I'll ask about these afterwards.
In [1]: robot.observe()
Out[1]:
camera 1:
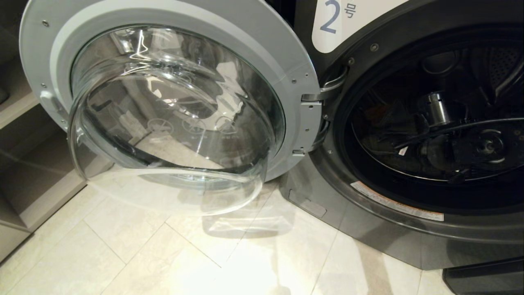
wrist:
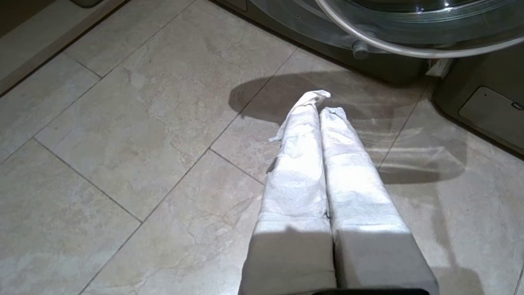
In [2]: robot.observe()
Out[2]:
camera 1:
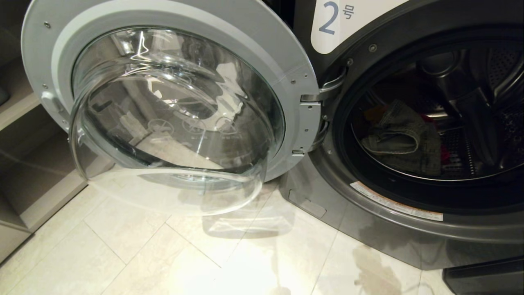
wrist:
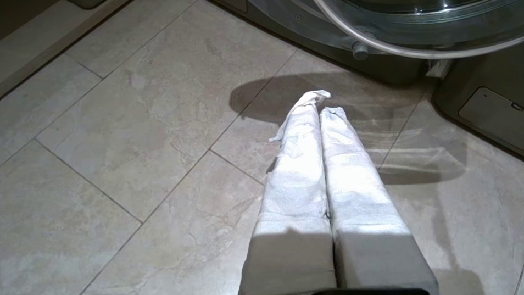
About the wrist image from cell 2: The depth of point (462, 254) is 70.1cm.
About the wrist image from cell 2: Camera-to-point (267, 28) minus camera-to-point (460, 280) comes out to 29.3cm.
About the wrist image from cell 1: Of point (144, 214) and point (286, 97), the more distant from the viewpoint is point (286, 97).
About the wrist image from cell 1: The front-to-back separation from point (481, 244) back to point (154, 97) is 17.7cm.
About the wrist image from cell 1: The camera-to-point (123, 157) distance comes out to 80.8cm.
